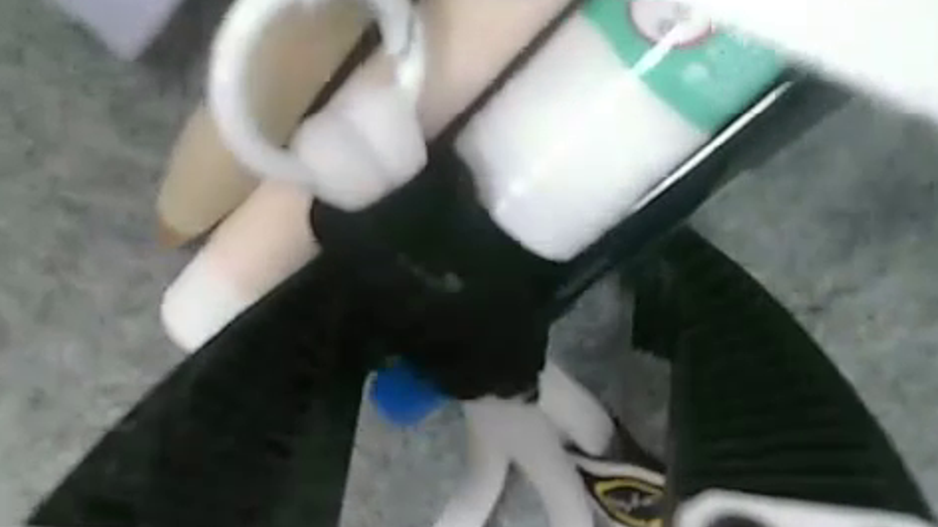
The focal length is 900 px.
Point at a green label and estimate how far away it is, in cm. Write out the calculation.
Pixel: (712, 74)
Endpoints: (583, 12), (757, 101)
Span in the image = √((757 - 583)² + (101 - 12)²) = 195 px
Real span ≈ 2.0 cm
Depth = focal length · real span / span in the image = 900 · 2.0 / 195 = 9.2 cm
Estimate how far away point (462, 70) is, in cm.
9.7
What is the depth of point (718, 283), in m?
0.109
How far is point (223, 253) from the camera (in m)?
0.111
